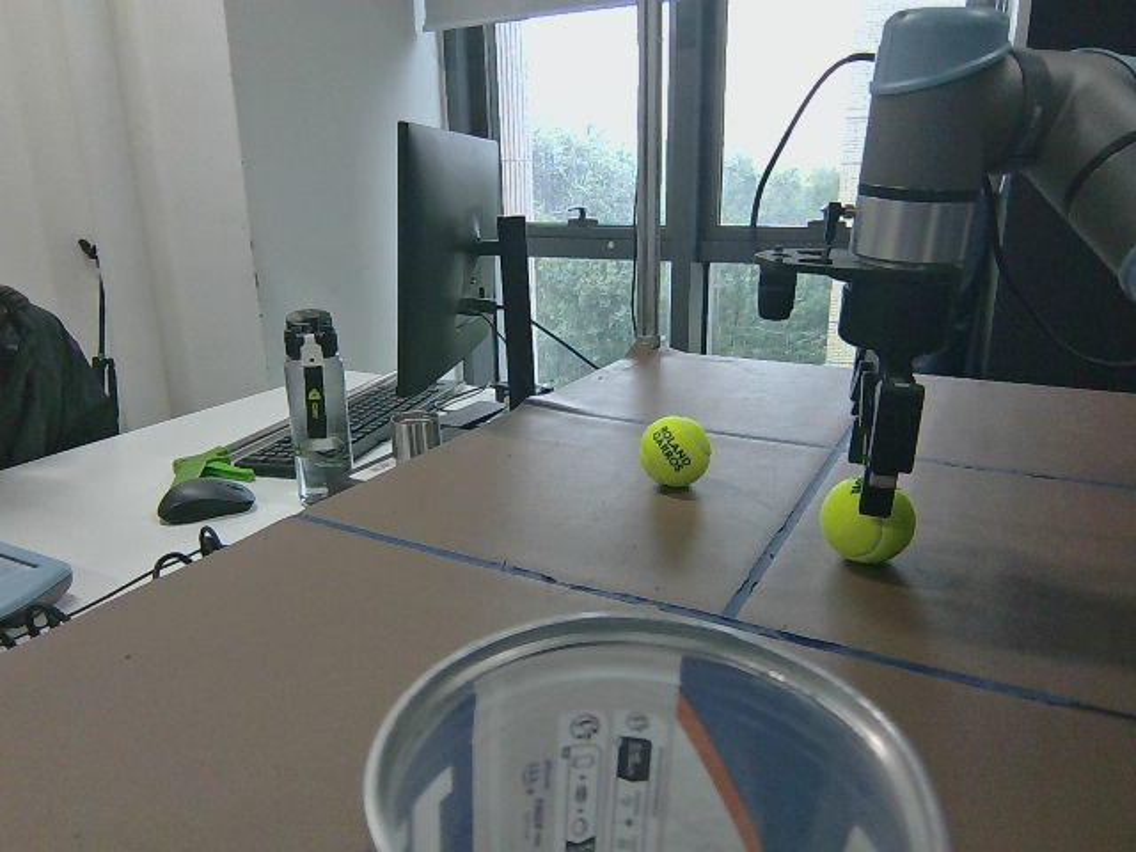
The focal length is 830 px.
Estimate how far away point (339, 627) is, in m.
0.55
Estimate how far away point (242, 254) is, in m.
2.20
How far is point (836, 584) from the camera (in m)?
0.60
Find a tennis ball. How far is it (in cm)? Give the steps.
Position in the image: (677, 451)
Endpoints: (676, 416), (676, 487)
Apparent size = 487 - 416 = 71 px
True size ≈ 6.7 cm
Depth = focal length × true size / apparent size = 830 × 6.7 / 71 = 78.3 cm
